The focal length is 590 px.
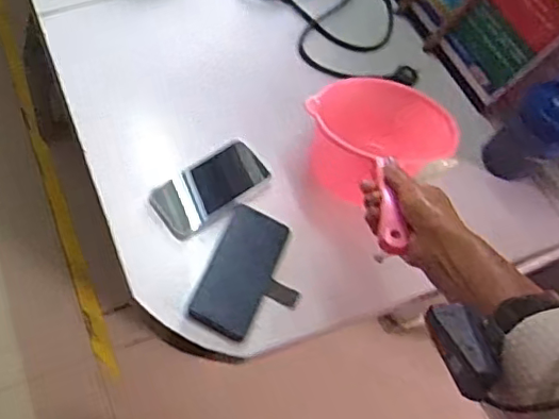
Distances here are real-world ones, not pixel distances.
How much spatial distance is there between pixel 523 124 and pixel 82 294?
3.327ft

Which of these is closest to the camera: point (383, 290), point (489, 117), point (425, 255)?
point (425, 255)

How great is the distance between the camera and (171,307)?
0.758 metres

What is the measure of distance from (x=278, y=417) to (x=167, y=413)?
0.241 m

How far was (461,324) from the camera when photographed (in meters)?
0.527

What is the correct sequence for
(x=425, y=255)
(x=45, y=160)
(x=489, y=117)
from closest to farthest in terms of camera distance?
(x=425, y=255) < (x=489, y=117) < (x=45, y=160)

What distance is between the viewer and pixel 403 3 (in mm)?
1058

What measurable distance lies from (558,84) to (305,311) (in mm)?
417

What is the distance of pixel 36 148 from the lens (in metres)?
1.526

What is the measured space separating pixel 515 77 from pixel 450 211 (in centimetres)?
37.4

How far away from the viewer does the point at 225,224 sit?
0.807m

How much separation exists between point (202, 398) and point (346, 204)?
2.341 ft

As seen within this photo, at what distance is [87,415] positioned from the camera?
1.357m

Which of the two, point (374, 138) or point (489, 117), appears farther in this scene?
point (489, 117)

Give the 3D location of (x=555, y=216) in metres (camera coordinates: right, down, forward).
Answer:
(0.363, 0.000, 0.961)

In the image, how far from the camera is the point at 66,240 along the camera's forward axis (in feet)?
4.835

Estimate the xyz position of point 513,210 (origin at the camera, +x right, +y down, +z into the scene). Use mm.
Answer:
(312, -8, 958)

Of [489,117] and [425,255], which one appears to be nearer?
[425,255]

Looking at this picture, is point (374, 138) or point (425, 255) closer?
point (425, 255)

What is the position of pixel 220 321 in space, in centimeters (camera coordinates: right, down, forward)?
(-7.8, 13.5, 75.8)

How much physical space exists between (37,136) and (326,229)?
3.340ft

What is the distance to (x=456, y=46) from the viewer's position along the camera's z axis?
3.287 ft

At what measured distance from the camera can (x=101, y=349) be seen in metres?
1.389
